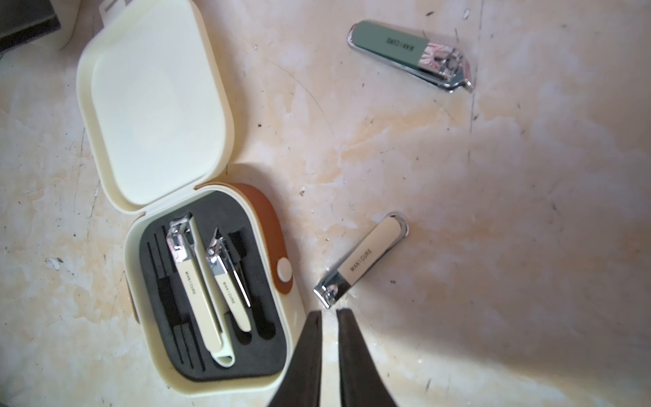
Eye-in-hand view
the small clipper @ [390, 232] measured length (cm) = 6.1
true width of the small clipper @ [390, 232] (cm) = 1.3
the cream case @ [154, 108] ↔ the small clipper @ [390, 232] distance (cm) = 16.9
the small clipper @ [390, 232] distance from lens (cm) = 11.6
